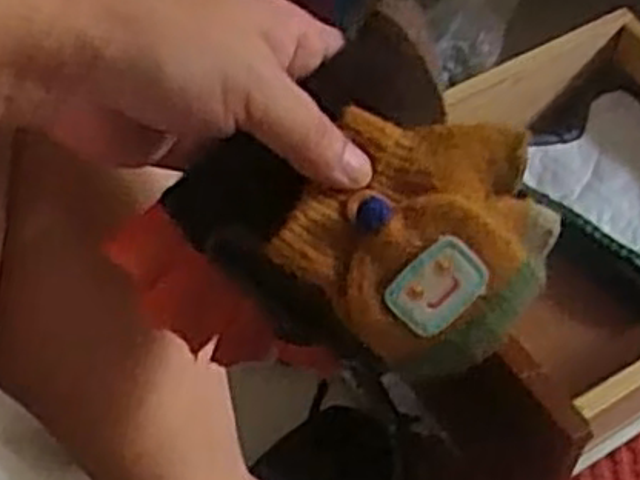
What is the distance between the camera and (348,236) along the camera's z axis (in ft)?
1.122

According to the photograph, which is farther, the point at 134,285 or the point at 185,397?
the point at 185,397

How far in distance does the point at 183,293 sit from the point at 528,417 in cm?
38.5

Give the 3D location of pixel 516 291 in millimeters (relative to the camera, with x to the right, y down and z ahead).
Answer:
(68, 18, 344)

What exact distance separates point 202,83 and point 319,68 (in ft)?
0.187

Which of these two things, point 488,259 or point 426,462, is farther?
point 426,462

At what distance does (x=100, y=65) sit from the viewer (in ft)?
0.997

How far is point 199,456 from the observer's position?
0.494 metres

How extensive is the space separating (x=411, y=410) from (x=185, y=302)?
365 mm

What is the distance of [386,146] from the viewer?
34.7 centimetres

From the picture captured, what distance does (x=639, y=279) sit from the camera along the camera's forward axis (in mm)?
710

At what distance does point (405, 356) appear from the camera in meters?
0.349

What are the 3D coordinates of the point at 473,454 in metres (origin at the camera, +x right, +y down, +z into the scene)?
(0.108, 0.151, 0.692)

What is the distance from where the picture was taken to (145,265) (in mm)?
372

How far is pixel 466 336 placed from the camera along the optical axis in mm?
345

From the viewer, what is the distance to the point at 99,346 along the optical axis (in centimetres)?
43.7

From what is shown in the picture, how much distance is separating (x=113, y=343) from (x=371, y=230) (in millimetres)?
152

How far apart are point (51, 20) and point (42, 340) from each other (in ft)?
0.582

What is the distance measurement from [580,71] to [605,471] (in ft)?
1.039

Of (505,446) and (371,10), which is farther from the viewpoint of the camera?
(505,446)

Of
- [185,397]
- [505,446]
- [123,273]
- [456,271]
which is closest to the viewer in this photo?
[456,271]

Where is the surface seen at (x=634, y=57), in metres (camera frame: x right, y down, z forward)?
(0.250, -0.145, 0.791)

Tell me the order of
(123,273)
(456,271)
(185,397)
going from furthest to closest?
(185,397), (123,273), (456,271)
